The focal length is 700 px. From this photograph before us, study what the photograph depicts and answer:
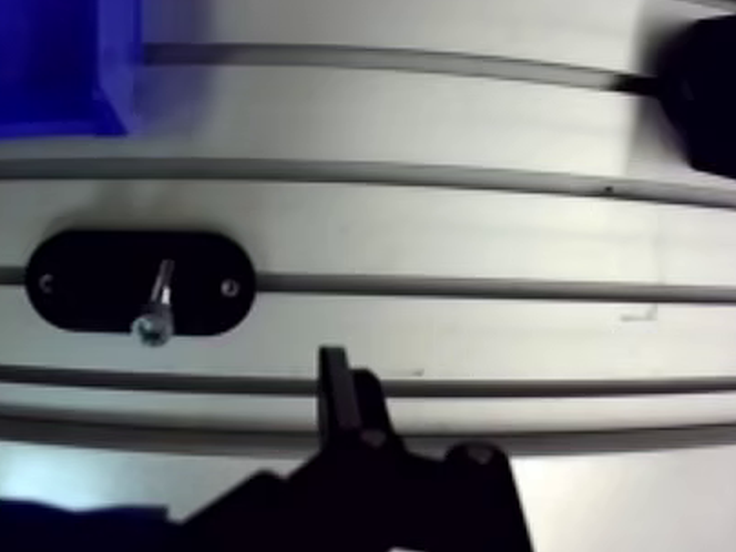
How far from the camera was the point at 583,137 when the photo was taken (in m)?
0.308

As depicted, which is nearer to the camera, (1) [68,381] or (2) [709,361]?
(1) [68,381]

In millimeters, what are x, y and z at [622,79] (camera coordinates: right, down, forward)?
(124, -94, 312)

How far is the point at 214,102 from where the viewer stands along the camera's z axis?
28.6cm

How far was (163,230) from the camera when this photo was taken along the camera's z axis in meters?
0.296

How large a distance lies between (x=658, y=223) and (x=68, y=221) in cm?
27.8

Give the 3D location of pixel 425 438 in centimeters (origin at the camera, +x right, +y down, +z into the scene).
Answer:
(2.9, 7.9, 33.5)

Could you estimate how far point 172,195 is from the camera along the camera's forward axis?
11.55 inches

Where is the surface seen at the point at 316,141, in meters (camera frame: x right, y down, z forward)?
(-0.022, -0.058, 0.295)

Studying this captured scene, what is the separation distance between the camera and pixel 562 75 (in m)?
0.308

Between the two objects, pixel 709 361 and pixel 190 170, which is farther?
pixel 709 361

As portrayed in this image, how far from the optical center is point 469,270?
1.038ft

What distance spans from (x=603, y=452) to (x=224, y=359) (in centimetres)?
19.7

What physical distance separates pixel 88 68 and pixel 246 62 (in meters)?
0.069

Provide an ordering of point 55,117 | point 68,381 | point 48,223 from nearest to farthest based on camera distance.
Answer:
point 55,117
point 48,223
point 68,381

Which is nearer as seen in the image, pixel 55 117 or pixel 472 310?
pixel 55 117

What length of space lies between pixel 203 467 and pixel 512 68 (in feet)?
0.768

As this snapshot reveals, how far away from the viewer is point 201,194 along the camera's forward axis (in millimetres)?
295

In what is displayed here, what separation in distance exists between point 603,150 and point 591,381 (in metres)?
0.116

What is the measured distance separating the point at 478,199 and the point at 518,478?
0.140 metres

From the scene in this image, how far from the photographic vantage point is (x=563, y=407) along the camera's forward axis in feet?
1.118

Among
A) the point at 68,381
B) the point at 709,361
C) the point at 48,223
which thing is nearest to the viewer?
the point at 48,223

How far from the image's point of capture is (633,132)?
0.310 meters
